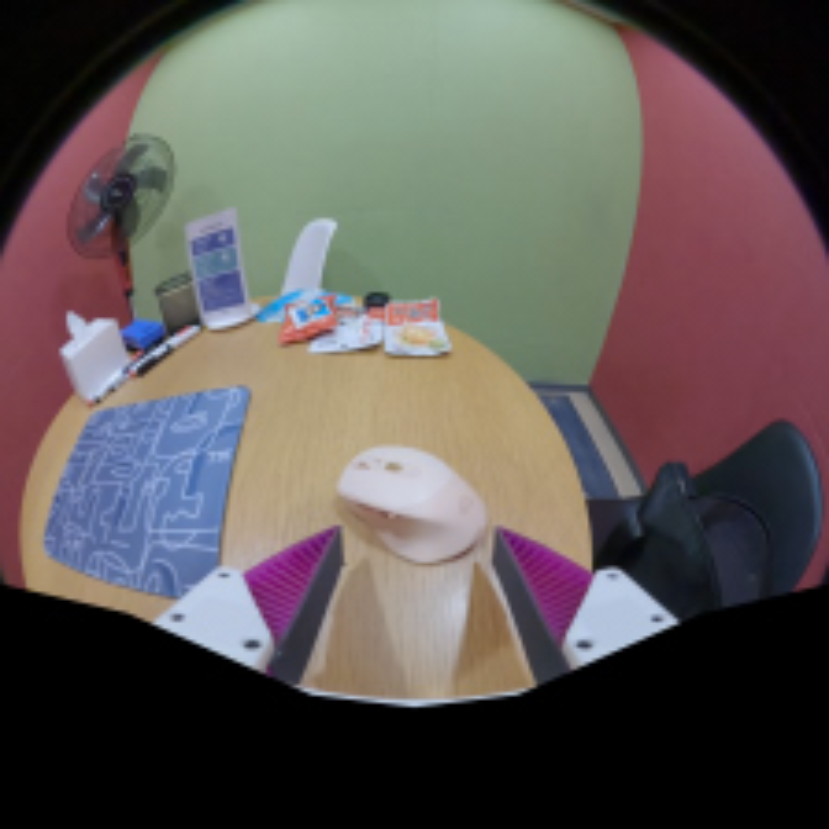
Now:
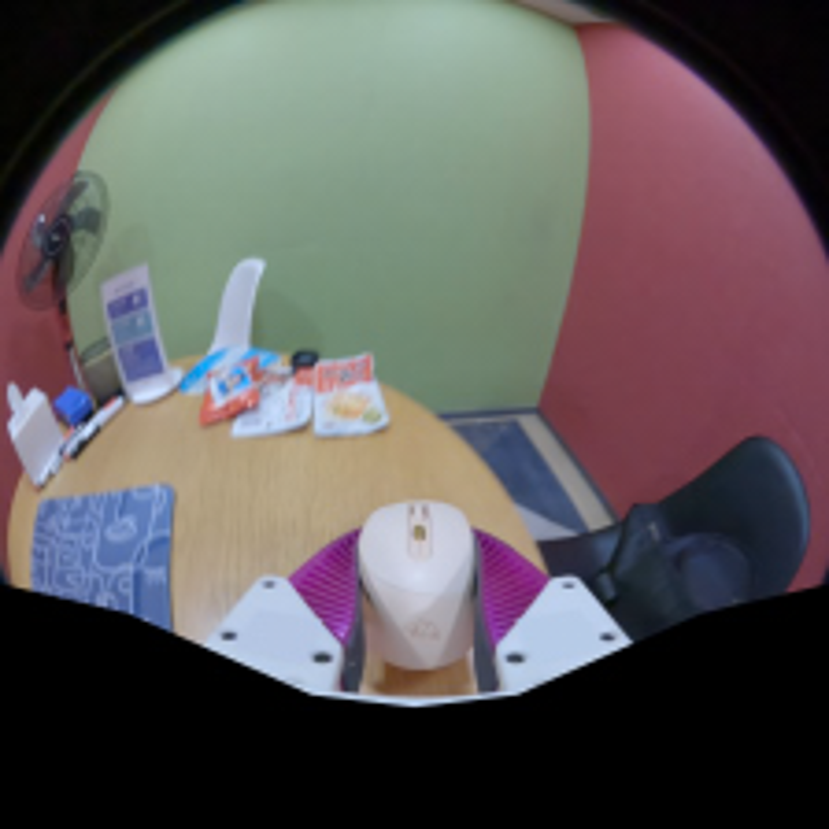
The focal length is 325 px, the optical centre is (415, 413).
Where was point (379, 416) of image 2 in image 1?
[443, 344]
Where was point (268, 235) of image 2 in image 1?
[337, 198]
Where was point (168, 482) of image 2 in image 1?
[244, 385]
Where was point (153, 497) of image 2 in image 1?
[227, 396]
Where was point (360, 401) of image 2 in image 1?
[427, 333]
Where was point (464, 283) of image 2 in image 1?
[525, 256]
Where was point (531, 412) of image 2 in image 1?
[581, 390]
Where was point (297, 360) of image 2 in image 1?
[370, 301]
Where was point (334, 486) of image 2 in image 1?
[401, 392]
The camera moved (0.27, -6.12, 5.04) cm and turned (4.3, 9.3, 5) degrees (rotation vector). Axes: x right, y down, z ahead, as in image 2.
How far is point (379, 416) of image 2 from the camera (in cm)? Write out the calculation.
Same point in image 1: (443, 344)
Lens distortion: small
With the camera's turn undone = (443, 344) rotated by (-4.3, -9.3, -5) degrees = (385, 369)
Shift in y = 369 - 416 = -47 px
Pixels from centre = 369 - 413 = -44 px
Depth = (focal length * move down - pixels from centre * move ahead) / shift = (325 * (-6.12) - (-44) * 5.04) / (-47) = (-1989 - (-221.76)) / (-47) = -1767.24 / (-47) = 37.6 cm
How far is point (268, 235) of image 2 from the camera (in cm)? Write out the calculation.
Same point in image 1: (337, 198)
Lens distortion: too large to triangulate
Estimated depth ~ 91.6 cm
